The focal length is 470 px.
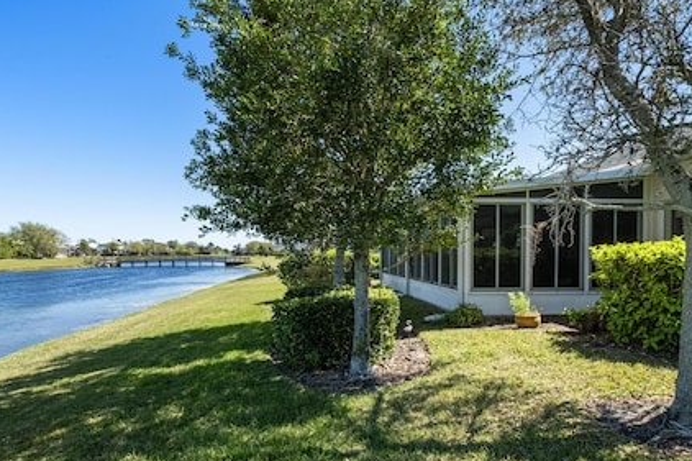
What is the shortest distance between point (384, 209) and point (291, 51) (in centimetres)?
206

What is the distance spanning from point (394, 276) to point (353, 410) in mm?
13405

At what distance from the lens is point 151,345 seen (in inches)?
408

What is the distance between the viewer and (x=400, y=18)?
539 cm

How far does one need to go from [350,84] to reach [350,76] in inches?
3.4

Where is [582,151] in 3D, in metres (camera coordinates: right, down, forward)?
(2.33, -0.76, 4.83)

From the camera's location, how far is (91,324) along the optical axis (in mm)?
18967

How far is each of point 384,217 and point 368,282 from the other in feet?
4.08

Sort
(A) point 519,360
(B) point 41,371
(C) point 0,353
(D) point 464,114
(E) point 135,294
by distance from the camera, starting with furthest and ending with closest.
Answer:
1. (E) point 135,294
2. (C) point 0,353
3. (B) point 41,371
4. (A) point 519,360
5. (D) point 464,114

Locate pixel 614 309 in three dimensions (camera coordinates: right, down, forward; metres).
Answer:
(4.21, 1.27, 7.51)

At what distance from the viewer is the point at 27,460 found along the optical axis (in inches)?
175

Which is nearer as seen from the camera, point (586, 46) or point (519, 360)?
point (586, 46)

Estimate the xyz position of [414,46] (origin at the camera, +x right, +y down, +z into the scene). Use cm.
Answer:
(74, -201, 542)

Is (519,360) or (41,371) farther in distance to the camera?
(41,371)

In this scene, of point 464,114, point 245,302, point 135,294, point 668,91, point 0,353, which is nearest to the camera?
point 668,91

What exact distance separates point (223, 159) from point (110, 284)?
42.5 m

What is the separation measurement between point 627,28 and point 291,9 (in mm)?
3429

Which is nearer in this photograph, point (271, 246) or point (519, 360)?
point (519, 360)

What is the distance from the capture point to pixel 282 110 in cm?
559

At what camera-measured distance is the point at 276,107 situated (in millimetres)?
5535

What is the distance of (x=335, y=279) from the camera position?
33.6 ft

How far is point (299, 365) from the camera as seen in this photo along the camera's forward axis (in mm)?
6889

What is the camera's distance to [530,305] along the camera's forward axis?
33.9 ft
